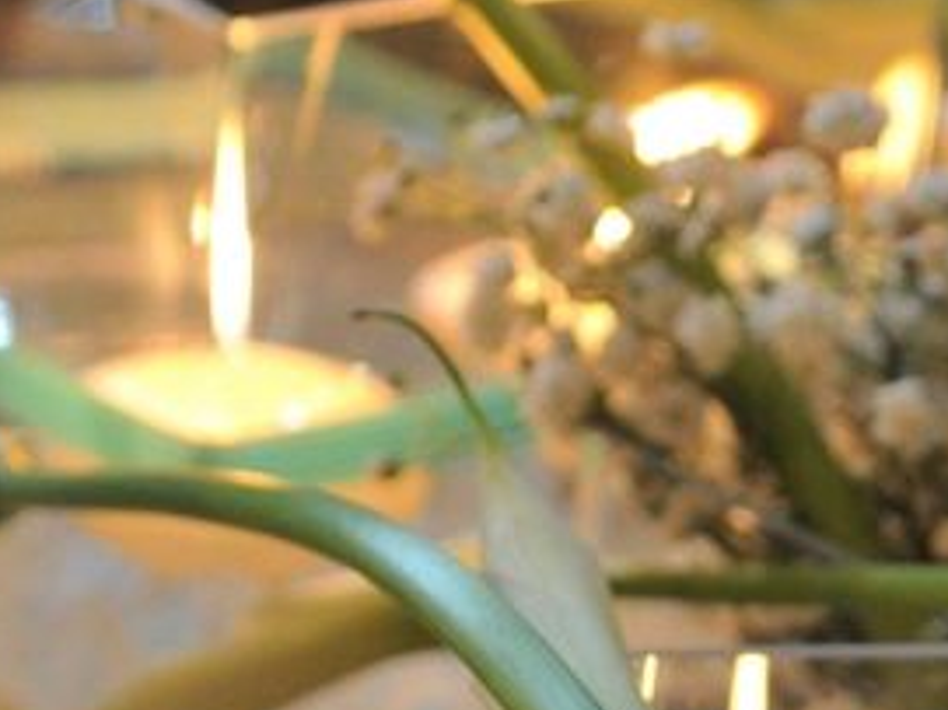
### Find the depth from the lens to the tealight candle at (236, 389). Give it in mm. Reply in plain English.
From where the picture was taken, the tealight candle at (236, 389) is about 707 millimeters away.

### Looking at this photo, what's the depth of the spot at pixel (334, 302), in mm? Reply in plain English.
The range from the camera to the spot at pixel (334, 302) is 702 millimeters.

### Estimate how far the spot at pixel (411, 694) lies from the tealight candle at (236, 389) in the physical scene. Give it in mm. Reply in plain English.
The actual distance between the tealight candle at (236, 389) and the spot at pixel (411, 694) is close to 45 millimeters.

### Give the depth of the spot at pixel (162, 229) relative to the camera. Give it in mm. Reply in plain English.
In this image, the depth of the spot at pixel (162, 229) is roughly 701 millimeters.

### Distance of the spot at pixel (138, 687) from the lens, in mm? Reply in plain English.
The distance between the lens and the spot at pixel (138, 687) is 651 millimeters.

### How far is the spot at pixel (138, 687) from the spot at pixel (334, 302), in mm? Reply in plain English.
distance from the spot at pixel (138, 687) to the spot at pixel (334, 302) is roughly 69 millimeters

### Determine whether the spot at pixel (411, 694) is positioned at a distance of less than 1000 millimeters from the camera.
yes

